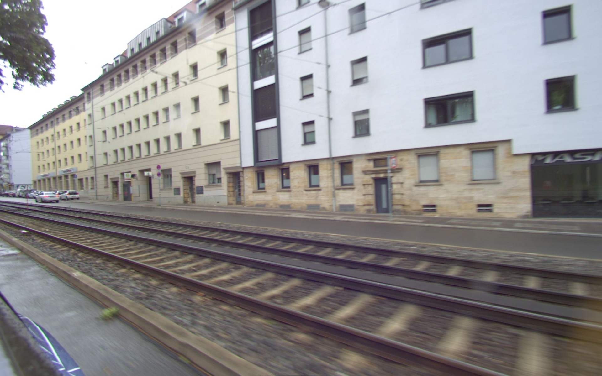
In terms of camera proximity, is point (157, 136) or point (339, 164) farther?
point (157, 136)

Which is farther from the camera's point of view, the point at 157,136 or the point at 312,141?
the point at 157,136

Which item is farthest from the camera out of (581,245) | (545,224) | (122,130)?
(122,130)

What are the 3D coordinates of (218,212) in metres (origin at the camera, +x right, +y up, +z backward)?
(-5.77, -1.86, -23.25)

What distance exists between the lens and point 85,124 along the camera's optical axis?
54.5m

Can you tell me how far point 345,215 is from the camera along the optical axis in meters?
18.5

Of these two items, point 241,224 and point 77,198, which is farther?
point 77,198

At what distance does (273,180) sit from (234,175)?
4.92 meters

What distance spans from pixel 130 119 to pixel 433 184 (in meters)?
34.7

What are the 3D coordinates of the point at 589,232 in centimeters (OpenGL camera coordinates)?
(1020, -153, -1089)

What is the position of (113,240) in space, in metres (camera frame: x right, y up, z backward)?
(-6.25, -1.76, -10.68)

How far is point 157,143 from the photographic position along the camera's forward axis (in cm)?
3418

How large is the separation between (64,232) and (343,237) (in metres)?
11.7

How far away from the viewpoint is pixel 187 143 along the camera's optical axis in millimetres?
29930

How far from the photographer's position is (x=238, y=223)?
16440mm

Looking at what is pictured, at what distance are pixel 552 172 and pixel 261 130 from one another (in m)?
19.7

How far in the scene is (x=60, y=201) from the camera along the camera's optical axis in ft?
134

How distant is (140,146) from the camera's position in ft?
118

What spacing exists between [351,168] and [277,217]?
6300 millimetres

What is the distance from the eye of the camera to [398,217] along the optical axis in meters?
16.8

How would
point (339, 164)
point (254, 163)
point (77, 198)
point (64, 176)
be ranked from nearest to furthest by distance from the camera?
point (339, 164) < point (254, 163) < point (77, 198) < point (64, 176)

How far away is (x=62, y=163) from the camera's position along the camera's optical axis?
61.9 meters

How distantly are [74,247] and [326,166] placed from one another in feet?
47.9
